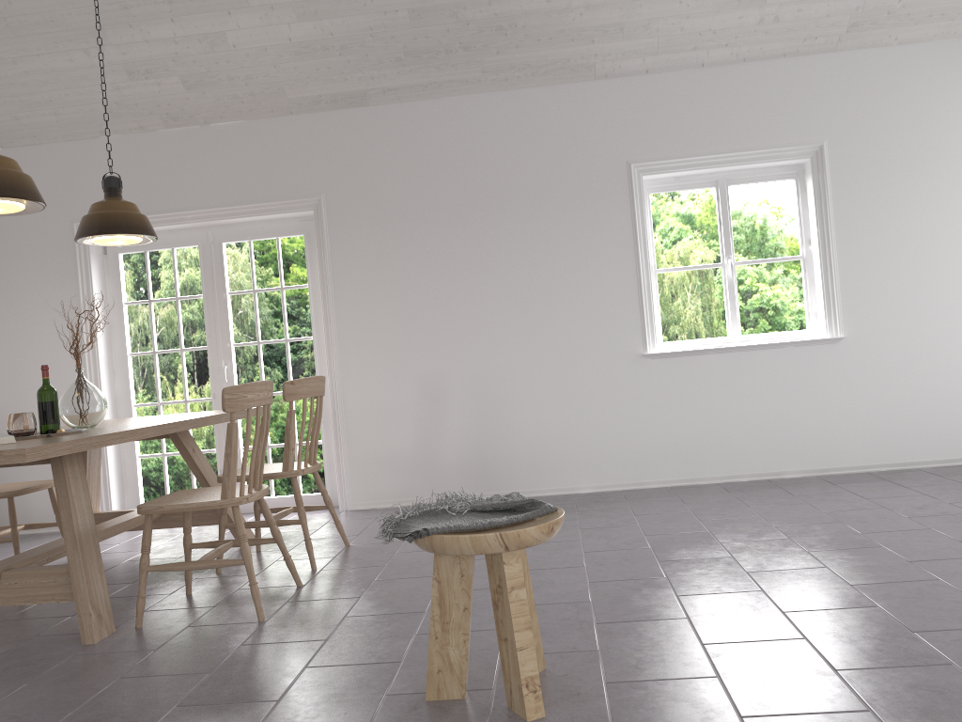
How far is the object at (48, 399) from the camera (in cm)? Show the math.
Opposite edges: (45, 364), (50, 433)
Real size ≈ 29.8 cm
Apparent size = √((50 − 45)² + (433 − 364)²) = 69 px
Focal length ≈ 830 px
Distance from the camera = focal length × real size ÷ apparent size = 830 × 29.8 ÷ 69 = 358.5 cm
